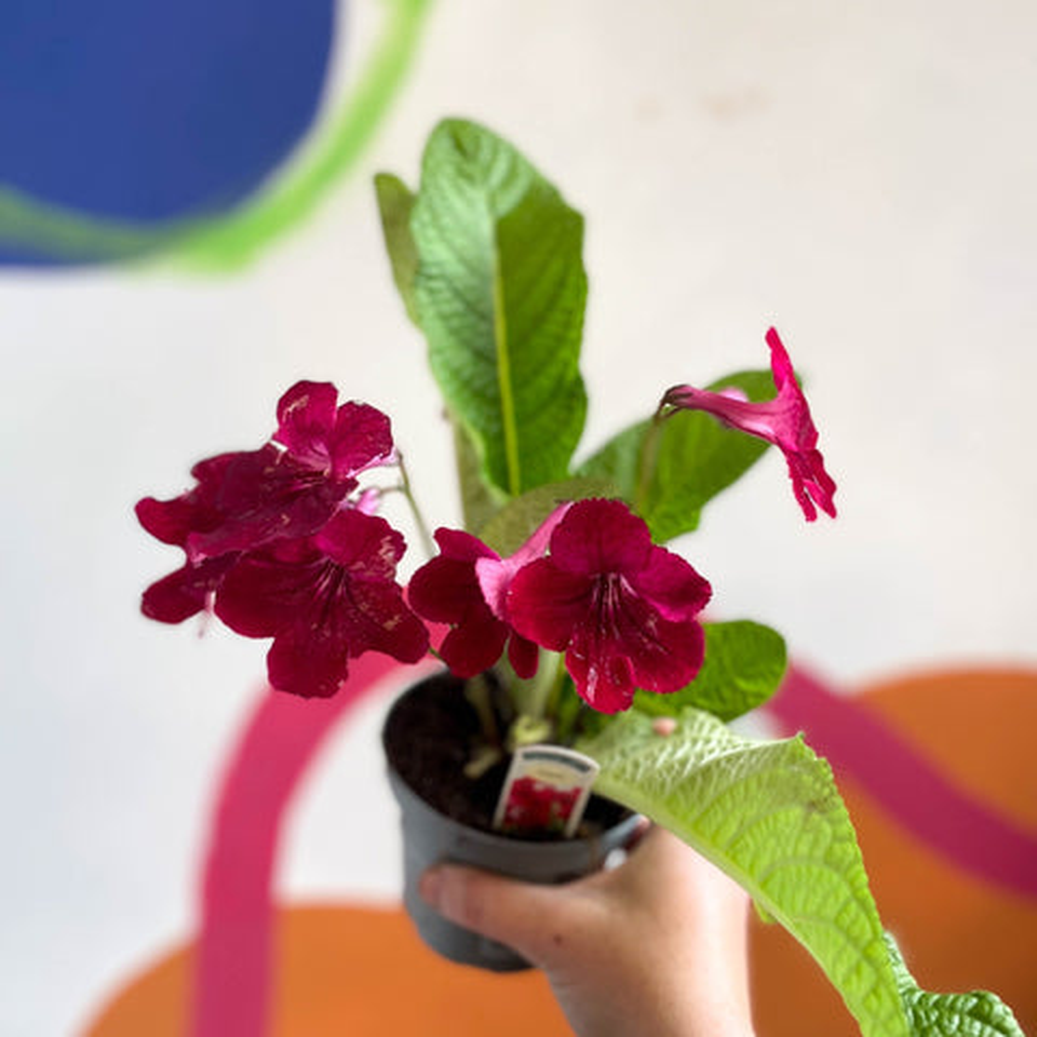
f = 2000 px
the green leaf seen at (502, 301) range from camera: 25 in
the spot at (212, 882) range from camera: 36 in
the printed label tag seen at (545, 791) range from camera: 25 in
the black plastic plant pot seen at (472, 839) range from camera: 26 in
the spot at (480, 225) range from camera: 25 in
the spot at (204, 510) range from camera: 22 in
